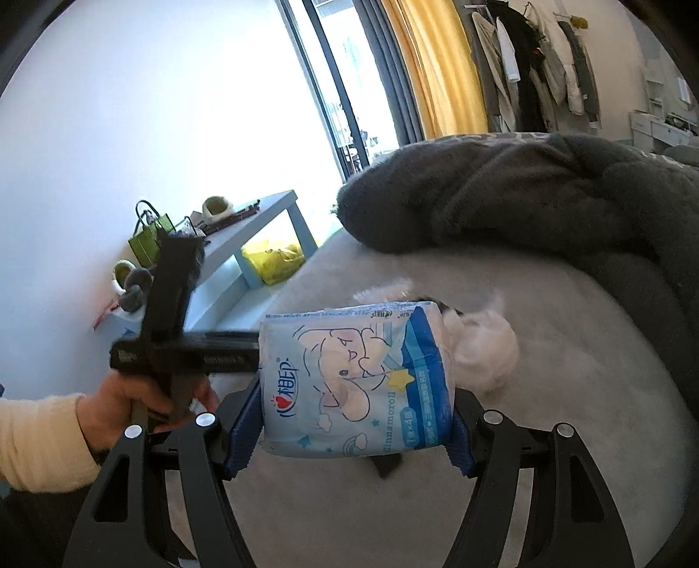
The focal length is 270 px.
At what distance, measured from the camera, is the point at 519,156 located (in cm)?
25.1

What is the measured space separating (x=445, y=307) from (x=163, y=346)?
0.773 feet

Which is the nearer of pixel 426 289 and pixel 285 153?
pixel 426 289

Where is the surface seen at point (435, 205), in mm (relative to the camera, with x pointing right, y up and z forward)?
(107, 111, 308)

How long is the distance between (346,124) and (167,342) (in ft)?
7.982

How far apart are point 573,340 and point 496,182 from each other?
0.189 metres

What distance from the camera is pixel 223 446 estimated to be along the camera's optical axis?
62mm

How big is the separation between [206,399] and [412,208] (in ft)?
1.028

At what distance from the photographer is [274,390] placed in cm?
8.7

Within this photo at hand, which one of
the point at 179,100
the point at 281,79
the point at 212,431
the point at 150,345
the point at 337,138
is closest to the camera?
the point at 212,431

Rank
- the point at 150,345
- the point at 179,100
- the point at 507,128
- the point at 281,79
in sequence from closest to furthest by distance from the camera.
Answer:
the point at 150,345
the point at 179,100
the point at 507,128
the point at 281,79

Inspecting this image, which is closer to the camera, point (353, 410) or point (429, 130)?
point (353, 410)

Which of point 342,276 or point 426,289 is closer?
point 426,289

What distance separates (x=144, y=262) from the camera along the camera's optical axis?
0.813 meters

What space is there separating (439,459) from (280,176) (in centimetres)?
181.2

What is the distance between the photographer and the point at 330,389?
0.085 m

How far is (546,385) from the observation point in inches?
6.49

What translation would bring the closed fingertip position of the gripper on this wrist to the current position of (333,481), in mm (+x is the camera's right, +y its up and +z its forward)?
(-12, -92, 24)

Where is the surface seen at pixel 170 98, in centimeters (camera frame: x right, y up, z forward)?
(-87.0, 95.7, 81.0)

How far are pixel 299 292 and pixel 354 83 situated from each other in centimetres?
225.2

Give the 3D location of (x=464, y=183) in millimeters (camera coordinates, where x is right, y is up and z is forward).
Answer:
(139, 135, 284)

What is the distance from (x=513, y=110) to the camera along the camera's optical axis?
1069 mm

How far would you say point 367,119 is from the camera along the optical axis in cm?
195.9

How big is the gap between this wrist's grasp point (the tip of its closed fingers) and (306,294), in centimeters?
23.6

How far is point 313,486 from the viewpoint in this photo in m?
0.152

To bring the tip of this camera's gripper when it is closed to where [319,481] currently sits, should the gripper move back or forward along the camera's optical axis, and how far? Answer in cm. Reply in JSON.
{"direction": "forward", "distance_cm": 2.5}

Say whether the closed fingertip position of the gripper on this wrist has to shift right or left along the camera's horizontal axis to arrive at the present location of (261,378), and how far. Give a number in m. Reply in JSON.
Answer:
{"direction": "left", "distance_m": 0.033}
